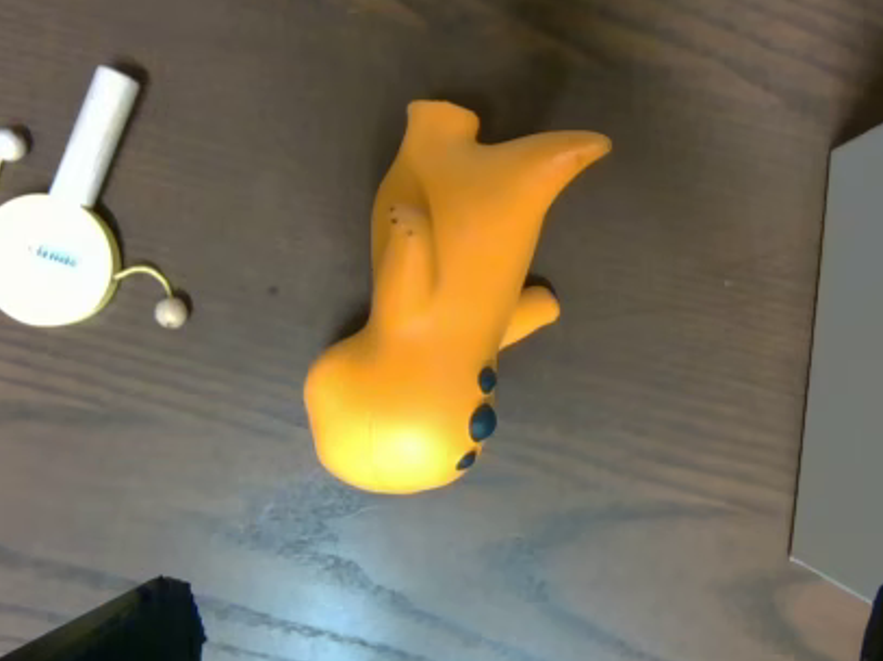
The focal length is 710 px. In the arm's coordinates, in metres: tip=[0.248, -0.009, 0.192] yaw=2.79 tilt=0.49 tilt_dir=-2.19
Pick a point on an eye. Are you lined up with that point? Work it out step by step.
Eye: at (484, 419)
Going straight down, the gripper lands at: (456, 472)
Error right in the picture ≈ 0.009 m
Error up in the picture ≈ 0.018 m
Picture right, in the arm's axes = (cos(yaw), sin(yaw)) = (cos(2.79), sin(2.79)) = (-0.939, 0.344)
Picture up, in the arm's axes = (-sin(yaw), cos(yaw)) = (-0.344, -0.939)
Move = error right × picture right + error up × picture up = 0.009 × (-0.939, 0.344) + 0.018 × (-0.344, -0.939) = (-0.015, -0.014) m
New position = tip + move = (0.248, -0.009) + (-0.015, -0.014) = (0.233, -0.023) m
Length of the move = √((-0.015)² + (-0.014)²) = 0.021 m
Lined up (within 0.02 m)? 0.021 ≥ 0.02, so no
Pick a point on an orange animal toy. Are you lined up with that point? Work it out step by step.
Orange animal toy: at (402, 380)
Going straight down, the gripper lands at: (456, 472)
Error right in the picture ≈ -0.019 m
Error up in the picture ≈ 0.031 m
Picture right, in the arm's axes = (cos(yaw), sin(yaw)) = (cos(2.79), sin(2.79)) = (-0.939, 0.344)
Picture up, in the arm's axes = (-sin(yaw), cos(yaw)) = (-0.344, -0.939)
Move = error right × picture right + error up × picture up = -0.019 × (-0.939, 0.344) + 0.031 × (-0.344, -0.939) = (0.007, -0.036) m
New position = tip + move = (0.248, -0.009) + (0.007, -0.036) = (0.255, -0.045) m
Length of the move = √(0.007² + (-0.036)²) = 0.037 m
Lined up (within 0.02 m)? 0.037 ≥ 0.02, so no
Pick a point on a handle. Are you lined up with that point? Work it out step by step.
Handle: at (113, 89)
Going straight down, the gripper lands at: (456, 472)
Error right in the picture ≈ -0.130 m
Error up in the picture ≈ 0.141 m
Picture right, in the arm's axes = (cos(yaw), sin(yaw)) = (cos(2.79), sin(2.79)) = (-0.939, 0.344)
Picture up, in the arm's axes = (-sin(yaw), cos(yaw)) = (-0.344, -0.939)
Move = error right × picture right + error up × picture up = -0.130 × (-0.939, 0.344) + 0.141 × (-0.344, -0.939) = (0.074, -0.177) m
New position = tip + move = (0.248, -0.009) + (0.074, -0.177) = (0.322, -0.186) m
Length of the move = √(0.074² + (-0.177)²) = 0.192 m
Lined up (within 0.02 m)? 0.192 ≥ 0.02, so no
